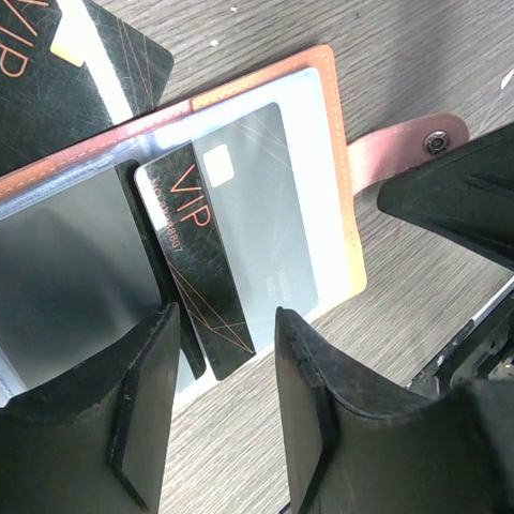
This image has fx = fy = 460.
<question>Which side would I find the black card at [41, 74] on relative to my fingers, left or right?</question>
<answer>Left.</answer>
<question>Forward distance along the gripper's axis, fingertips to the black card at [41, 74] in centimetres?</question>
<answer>2.5 cm.</answer>
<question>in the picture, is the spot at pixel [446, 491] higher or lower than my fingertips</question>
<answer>Lower.</answer>
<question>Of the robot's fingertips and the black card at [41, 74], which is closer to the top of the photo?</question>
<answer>The black card at [41, 74].</answer>
